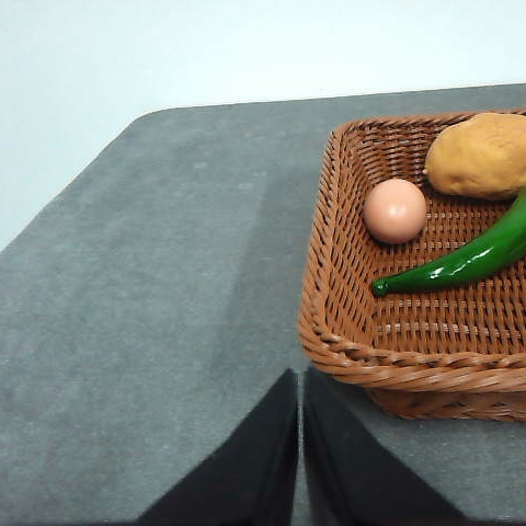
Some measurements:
If a person looks straight into the lens, is the pale pink egg-like fruit near [396, 203] on their right side relative to the potato?

yes

If the camera image is displayed rotated a half-turn, which side, left or right, would the pale pink egg-like fruit near [396, 203] be on relative to the potato?

right

